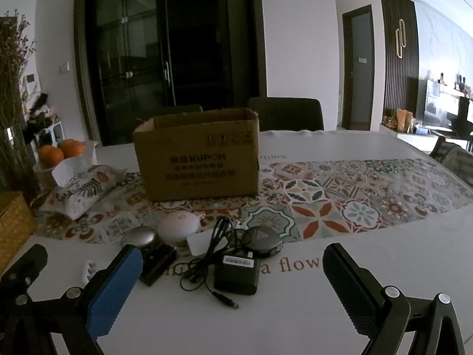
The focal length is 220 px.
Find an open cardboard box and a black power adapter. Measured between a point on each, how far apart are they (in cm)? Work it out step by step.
Open cardboard box: pixel (198, 159), depth ≈ 38.5 cm
Black power adapter: pixel (237, 274), depth ≈ 24.0 cm
Gap in the image plane ≈ 16.1 cm
Depth gap = 38.5 - 24.0 = 14.5 cm
Straight-line distance = √(gap in the image plane² + depth gap²) = √(16.1² + 14.5²) = 21.7 cm
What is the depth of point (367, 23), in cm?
203.2
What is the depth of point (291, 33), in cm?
127.3
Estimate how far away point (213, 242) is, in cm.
28.5
